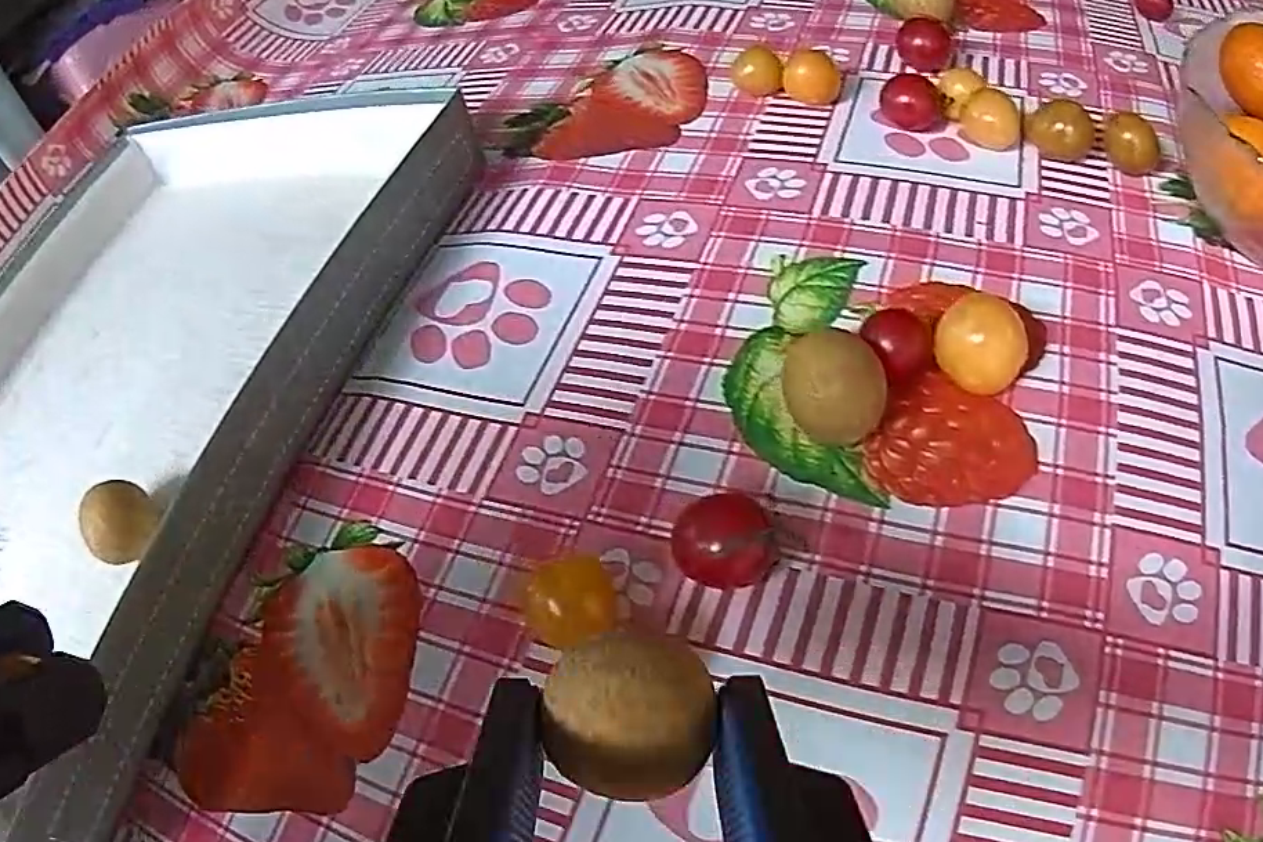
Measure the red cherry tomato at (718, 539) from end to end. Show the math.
True span: about 2.2 cm
Opposite edges: (672, 539), (773, 539)
Apparent span = 773 - 672 = 101 px
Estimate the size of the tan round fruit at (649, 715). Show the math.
True span: about 2.3 cm
Opposite edges: (540, 710), (713, 719)
Apparent span = sqrt((713 - 540)^2 + (719 - 710)^2) = 173 px
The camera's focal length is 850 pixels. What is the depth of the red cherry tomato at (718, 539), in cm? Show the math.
Distance from the camera = focal length * true span / apparent span = 850 * 2.2 / 101 = 18.5 cm
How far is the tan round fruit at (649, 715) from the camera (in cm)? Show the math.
Distance from the camera = focal length * true span / apparent span = 850 * 2.3 / 173 = 11.3 cm
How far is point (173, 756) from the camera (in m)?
0.20
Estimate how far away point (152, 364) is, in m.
0.28
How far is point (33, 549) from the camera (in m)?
0.24
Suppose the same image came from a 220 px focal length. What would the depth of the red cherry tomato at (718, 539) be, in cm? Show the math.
Distance from the camera = focal length * true span / apparent span = 220 * 2.2 / 101 = 4.8 cm
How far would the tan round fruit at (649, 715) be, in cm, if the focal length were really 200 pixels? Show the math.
Distance from the camera = focal length * true span / apparent span = 200 * 2.3 / 173 = 2.7 cm
